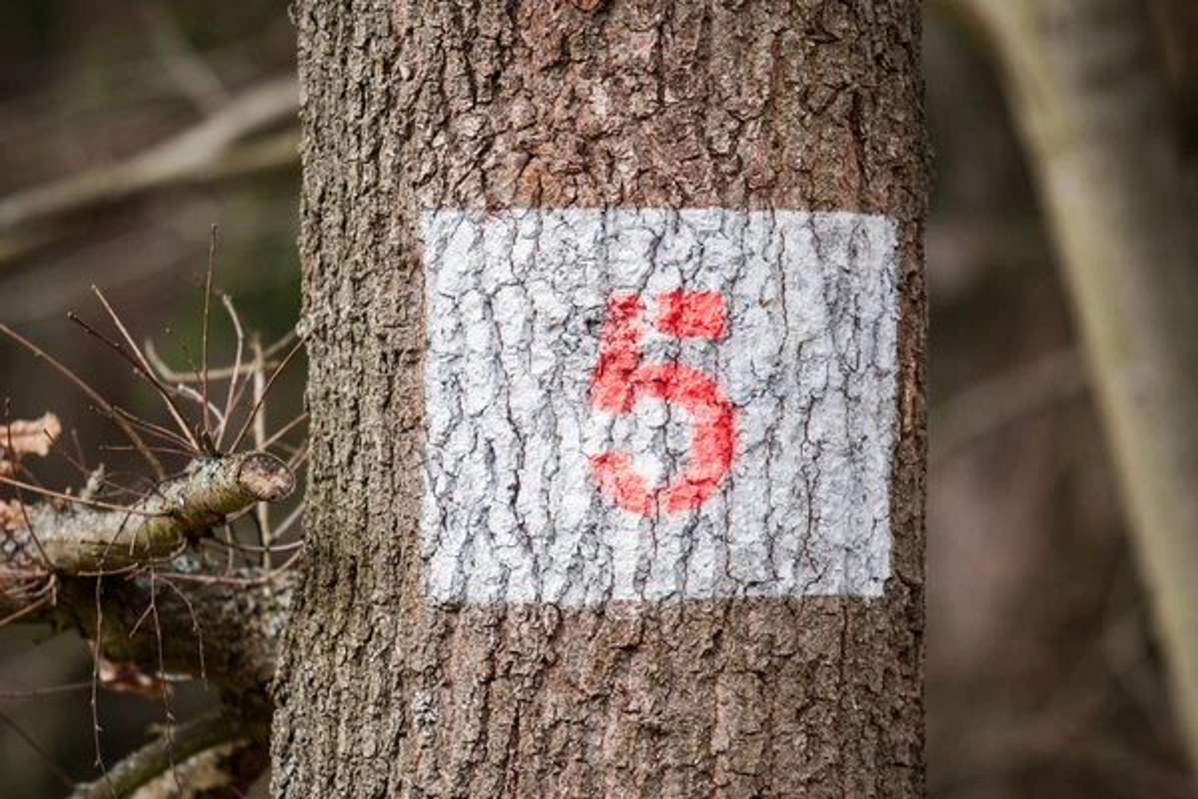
Report the depth value at the white painted square near (550,420). A rough figure will do. Spell it out.
=> Eighty-eight centimetres.
For this image, determine the depth of the thin twig near (266,392). A rough figure will do. Spell it out.
=> Ninety-seven centimetres.
What's the depth to the red painted number near (665,386)? A rough figure will do. Spell it out.
=> Eighty-eight centimetres.
Depth reading at the point at (899,596)? A rough figure will do. Spell it out.
=> Ninety-three centimetres.
Say the depth of the point at (879,374). A rough figure will do. Spell it out.
=> Ninety-two centimetres.
The point at (657,342) — depth? A rough figure will do. Spell it out.
=> Eighty-eight centimetres.
